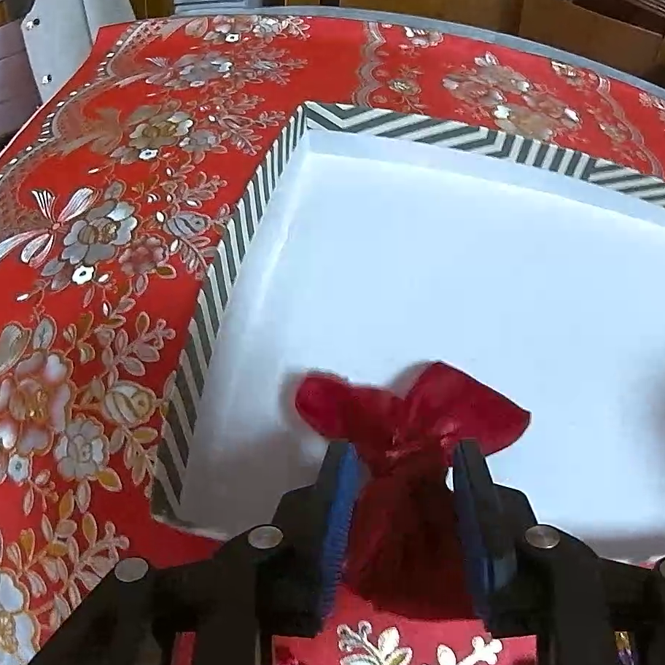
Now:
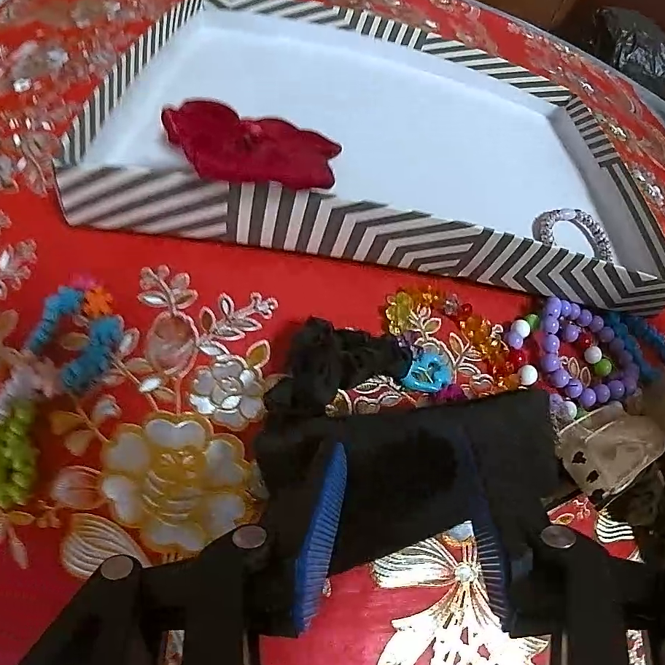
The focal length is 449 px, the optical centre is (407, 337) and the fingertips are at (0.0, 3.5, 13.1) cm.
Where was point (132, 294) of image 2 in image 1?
[333, 661]
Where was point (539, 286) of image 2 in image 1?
out of view
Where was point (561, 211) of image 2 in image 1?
out of view
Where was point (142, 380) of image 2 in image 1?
out of view
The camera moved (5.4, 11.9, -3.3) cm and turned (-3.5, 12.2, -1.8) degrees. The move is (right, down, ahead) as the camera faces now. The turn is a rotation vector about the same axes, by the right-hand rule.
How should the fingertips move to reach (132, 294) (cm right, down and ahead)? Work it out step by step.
Same point in image 1: (333, 661)
Lens distortion: too large to triangulate
Estimated depth ≈ 15.4 cm
Right of the camera ≈ -10.9 cm
Down from the camera ≈ -1.7 cm
Offset = (right, down, depth) - fingertips = (-10.9, -1.7, 15.4) - (0.0, 3.5, 13.1) = (-10.9, -5.2, 2.3) cm
Between the fingers? no
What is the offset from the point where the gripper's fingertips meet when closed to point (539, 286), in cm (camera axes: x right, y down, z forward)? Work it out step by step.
Same point in image 1: out of view, so can't triangulate
Estimated depth ≈ 21.8 cm
Right of the camera ≈ 6.7 cm
Down from the camera ≈ -2.6 cm
Offset = (right, down, depth) - fingertips = (6.7, -2.6, 21.8) - (0.0, 3.5, 13.1) = (6.7, -6.1, 8.7) cm
Between the fingers? no
